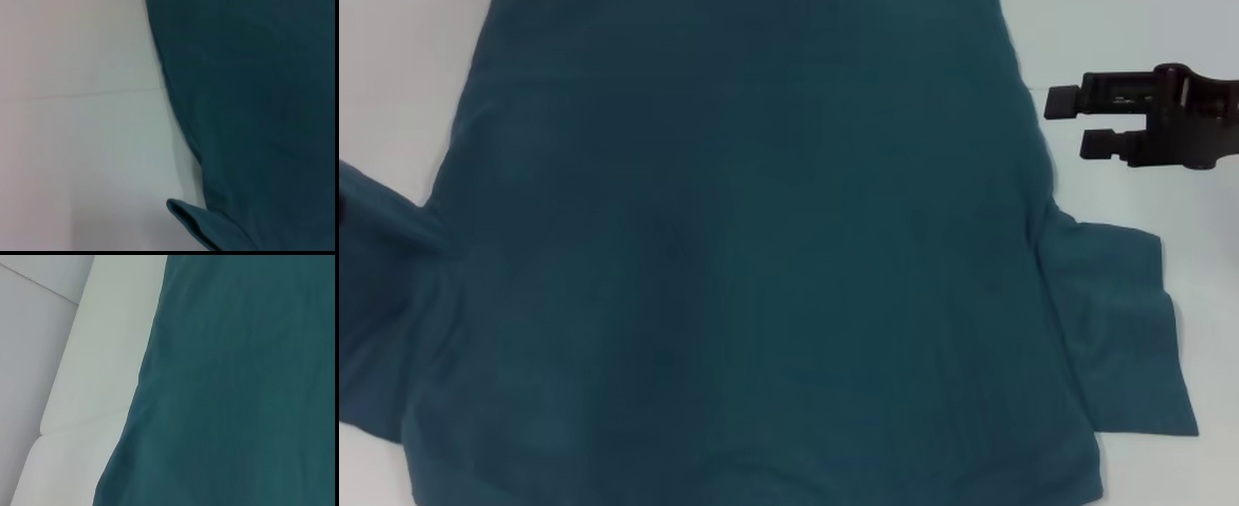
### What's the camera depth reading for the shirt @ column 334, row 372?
Somewhere near 46.4 centimeters.

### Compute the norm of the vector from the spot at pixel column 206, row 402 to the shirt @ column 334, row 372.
~15.4 centimeters

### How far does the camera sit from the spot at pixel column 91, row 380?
Maybe 83.9 centimeters.

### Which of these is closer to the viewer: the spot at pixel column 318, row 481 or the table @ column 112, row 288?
The spot at pixel column 318, row 481 is the nearer one.

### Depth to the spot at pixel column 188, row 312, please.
Looks like 68.6 centimeters.

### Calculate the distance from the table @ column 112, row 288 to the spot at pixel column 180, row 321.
~25.0 centimeters

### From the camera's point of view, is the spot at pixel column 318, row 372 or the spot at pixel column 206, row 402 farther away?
The spot at pixel column 206, row 402 is further away.

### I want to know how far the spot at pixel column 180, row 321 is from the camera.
Close to 69.4 centimeters.

